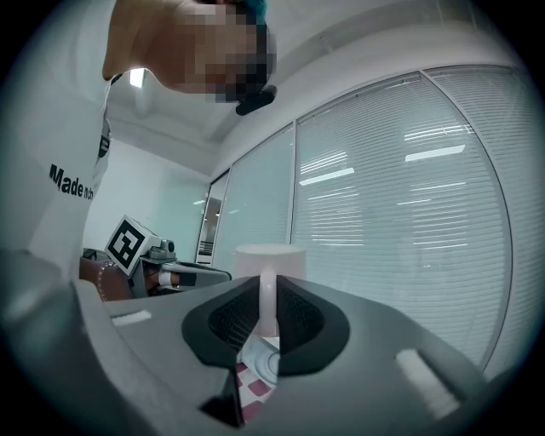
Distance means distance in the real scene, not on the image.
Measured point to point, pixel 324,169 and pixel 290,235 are 502 millimeters apart.
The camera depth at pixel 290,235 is 844 millimeters.
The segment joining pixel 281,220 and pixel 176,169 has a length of 2754 millimeters.
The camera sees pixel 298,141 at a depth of 1045 millimeters.
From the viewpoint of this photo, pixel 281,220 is 952 millimeters away.
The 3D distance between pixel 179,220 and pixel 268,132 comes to 2382 millimeters.
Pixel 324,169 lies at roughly 803 millimeters from the camera.
